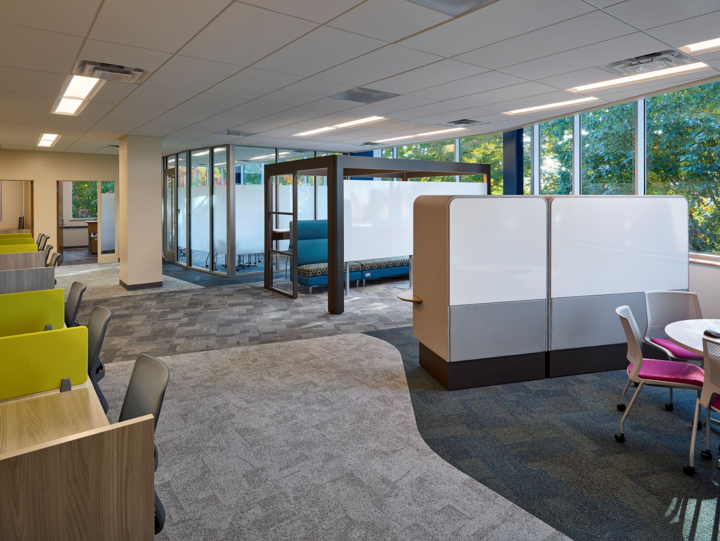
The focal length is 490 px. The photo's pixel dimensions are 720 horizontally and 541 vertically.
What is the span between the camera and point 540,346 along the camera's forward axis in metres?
4.33

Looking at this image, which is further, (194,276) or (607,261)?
(194,276)

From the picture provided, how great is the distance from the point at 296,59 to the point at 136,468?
3.76m

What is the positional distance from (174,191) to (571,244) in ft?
35.1

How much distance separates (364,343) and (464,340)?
5.37 ft

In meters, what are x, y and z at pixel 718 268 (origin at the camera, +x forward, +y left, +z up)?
(5.41, -3.96, 0.02)

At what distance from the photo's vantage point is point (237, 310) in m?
7.13

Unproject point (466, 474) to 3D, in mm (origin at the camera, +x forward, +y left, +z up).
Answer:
(2812, -609, -1170)

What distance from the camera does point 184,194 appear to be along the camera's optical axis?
12.1m

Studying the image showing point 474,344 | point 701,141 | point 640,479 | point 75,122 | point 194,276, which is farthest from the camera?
point 194,276

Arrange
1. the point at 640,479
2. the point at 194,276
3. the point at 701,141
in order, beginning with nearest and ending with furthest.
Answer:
the point at 640,479 → the point at 701,141 → the point at 194,276

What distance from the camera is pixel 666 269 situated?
4.70 m

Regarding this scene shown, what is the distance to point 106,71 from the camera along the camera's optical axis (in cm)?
451

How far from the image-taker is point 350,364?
4.77 meters

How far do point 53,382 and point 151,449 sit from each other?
3.90 feet

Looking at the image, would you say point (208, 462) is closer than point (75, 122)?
Yes

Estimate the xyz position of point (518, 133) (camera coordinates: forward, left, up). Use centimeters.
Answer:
(835, -271, 233)

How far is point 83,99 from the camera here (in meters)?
5.83

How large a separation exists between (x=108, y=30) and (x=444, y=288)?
125 inches

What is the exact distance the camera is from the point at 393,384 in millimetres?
4251

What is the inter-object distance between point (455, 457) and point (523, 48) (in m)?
3.22

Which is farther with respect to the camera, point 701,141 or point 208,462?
point 701,141

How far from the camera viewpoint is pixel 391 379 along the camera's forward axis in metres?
4.36
